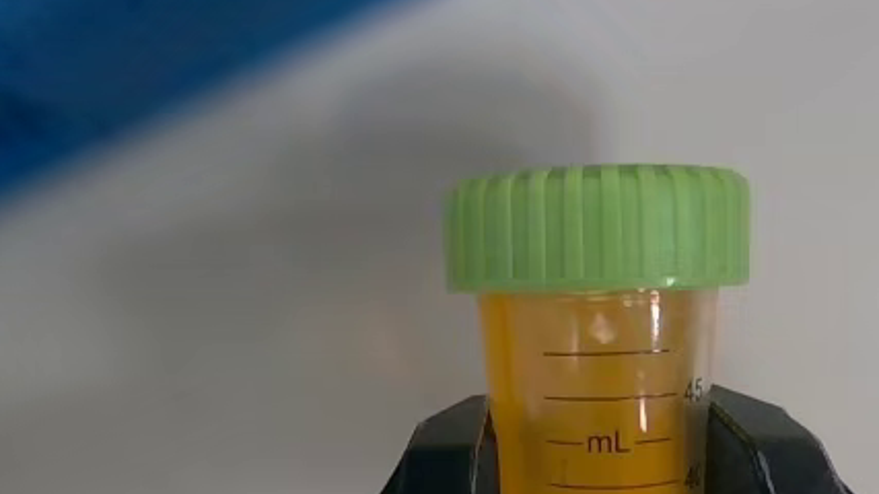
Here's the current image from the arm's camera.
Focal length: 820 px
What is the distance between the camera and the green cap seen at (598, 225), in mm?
Approximately 79 mm.
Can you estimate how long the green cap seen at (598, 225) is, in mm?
I'd put the green cap seen at (598, 225) at 33 mm.
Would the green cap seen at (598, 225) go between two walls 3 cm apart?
yes
